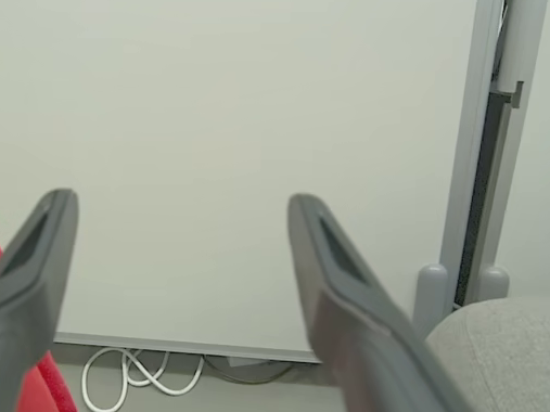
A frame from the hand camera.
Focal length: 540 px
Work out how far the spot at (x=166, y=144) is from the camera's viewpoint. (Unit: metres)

0.732

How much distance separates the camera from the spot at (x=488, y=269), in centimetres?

80.4

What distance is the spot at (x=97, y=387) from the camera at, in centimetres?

85.2

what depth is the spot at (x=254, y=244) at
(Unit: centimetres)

79.0

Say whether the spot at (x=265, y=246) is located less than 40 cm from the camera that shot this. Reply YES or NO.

NO

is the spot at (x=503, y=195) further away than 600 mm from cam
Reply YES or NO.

YES

